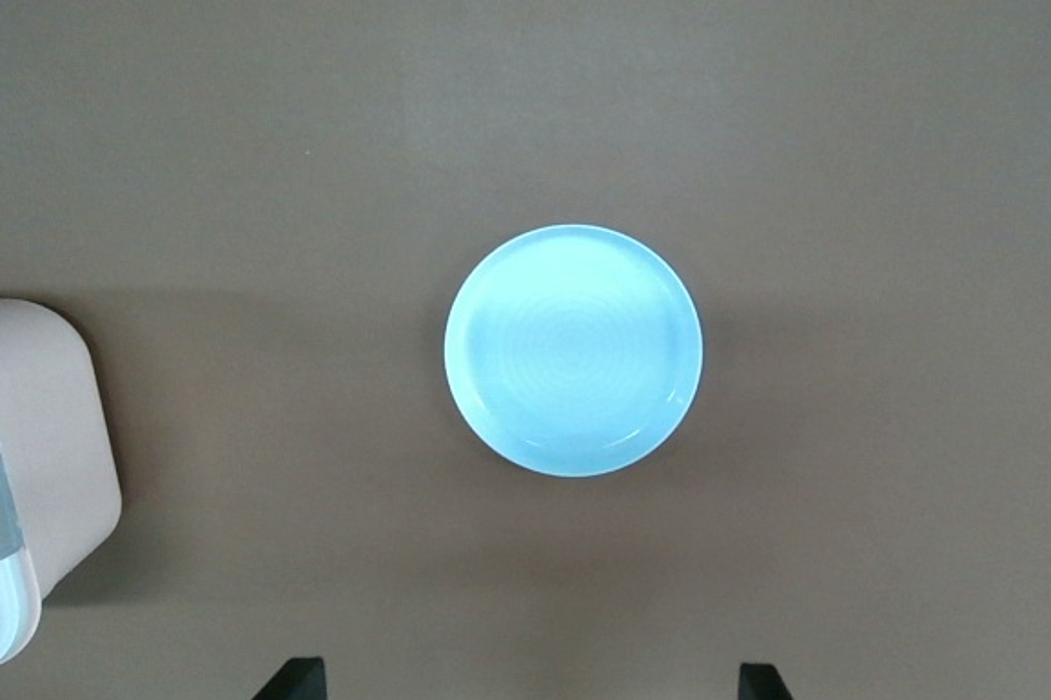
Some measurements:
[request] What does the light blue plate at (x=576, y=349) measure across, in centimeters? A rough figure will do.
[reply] 19 cm
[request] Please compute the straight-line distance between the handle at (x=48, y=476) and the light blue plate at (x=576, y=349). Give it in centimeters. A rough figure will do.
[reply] 35 cm
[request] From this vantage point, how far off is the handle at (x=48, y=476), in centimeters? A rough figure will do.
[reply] 44 cm
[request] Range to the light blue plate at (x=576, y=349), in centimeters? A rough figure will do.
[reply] 52 cm
